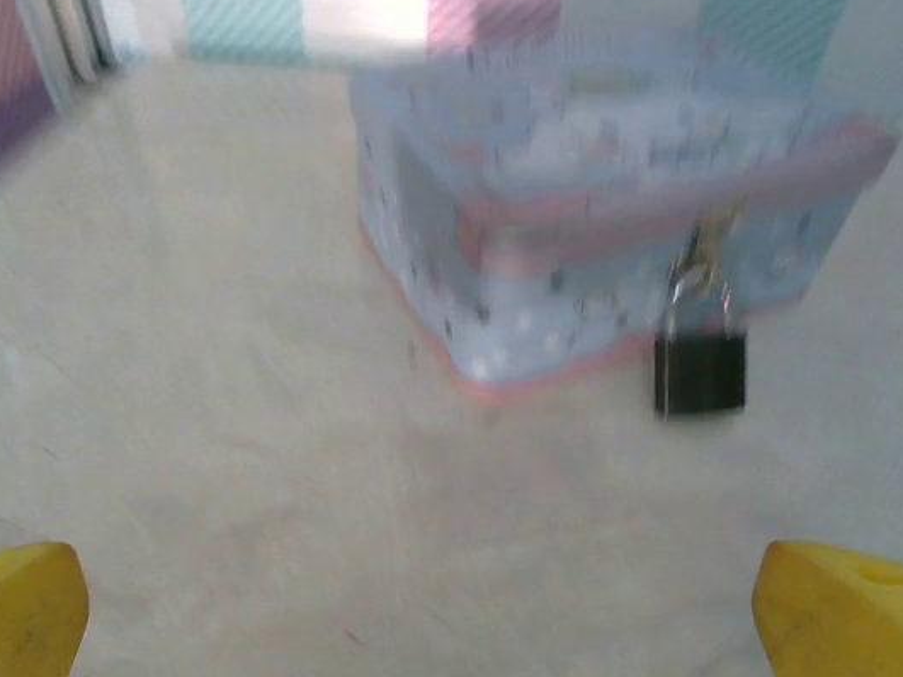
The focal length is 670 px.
Question: Can I get the width of the padlock? Answer in m. Digits only.
Answer: 0.029

Question: What is the maximum extent of the padlock? Answer in m. Digits only.
Answer: 0.057

